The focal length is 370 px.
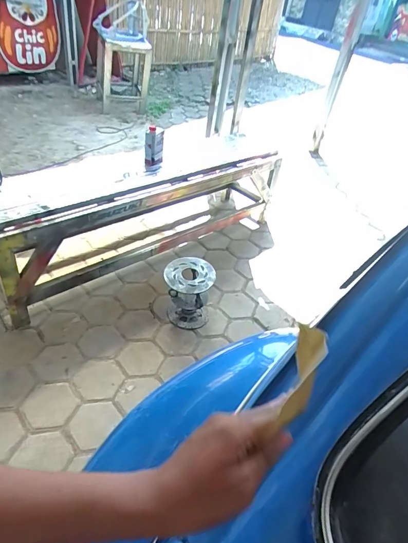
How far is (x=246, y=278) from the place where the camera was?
214.5 centimetres

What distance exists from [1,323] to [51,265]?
456 millimetres

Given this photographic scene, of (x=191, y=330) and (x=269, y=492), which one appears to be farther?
(x=191, y=330)

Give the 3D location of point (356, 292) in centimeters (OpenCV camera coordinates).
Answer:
(21.3, 3.0, 51.9)

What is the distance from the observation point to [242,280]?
2128 millimetres

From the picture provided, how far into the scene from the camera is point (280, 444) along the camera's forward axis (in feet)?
1.00

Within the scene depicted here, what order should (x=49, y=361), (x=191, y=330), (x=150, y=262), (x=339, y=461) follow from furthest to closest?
(x=150, y=262)
(x=191, y=330)
(x=49, y=361)
(x=339, y=461)

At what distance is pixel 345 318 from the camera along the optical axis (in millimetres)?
502

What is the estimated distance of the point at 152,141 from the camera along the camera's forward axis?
194.3cm

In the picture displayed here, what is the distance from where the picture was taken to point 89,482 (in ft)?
0.97

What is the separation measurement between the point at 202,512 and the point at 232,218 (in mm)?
2191

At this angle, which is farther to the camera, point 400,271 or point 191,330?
point 191,330

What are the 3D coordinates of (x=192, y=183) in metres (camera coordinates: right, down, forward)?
(-0.063, -0.479, 2.020)

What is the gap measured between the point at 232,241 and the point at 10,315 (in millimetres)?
1392

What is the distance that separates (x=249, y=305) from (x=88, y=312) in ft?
2.74

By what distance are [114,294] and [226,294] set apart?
1.956ft

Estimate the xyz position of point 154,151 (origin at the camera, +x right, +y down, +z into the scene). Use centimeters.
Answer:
(-26.4, -63.9, 198.0)

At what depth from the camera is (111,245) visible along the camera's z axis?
2.32m

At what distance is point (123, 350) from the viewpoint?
1689 millimetres

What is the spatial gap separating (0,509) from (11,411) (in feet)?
4.38

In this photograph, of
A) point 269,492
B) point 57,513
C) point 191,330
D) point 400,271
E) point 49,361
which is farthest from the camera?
point 191,330

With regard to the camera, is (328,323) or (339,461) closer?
(339,461)

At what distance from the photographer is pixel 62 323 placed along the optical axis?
1.74 metres
